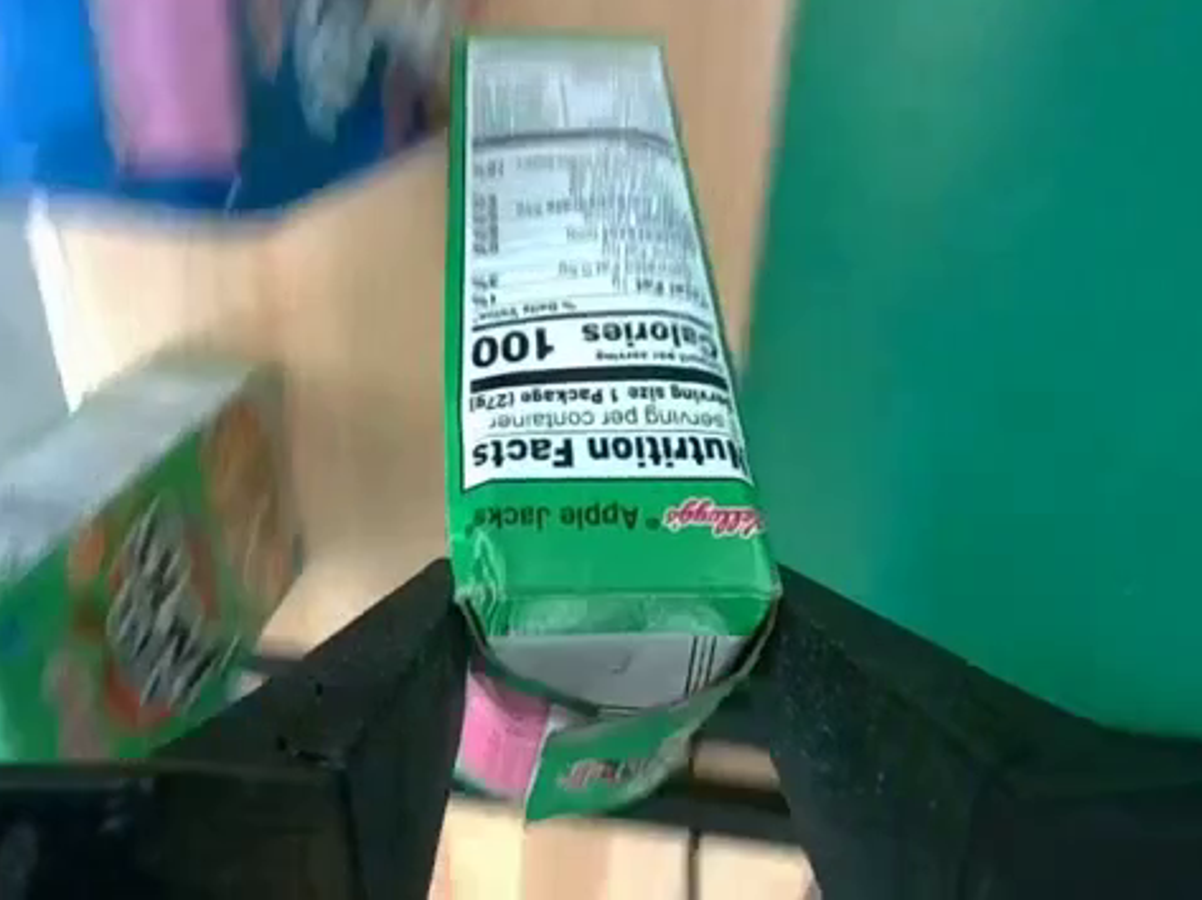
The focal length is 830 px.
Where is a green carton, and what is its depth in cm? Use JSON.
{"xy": [613, 568], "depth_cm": 9.0}
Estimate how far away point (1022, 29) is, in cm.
20.9
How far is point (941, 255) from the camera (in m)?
0.236
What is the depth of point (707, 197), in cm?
19.9
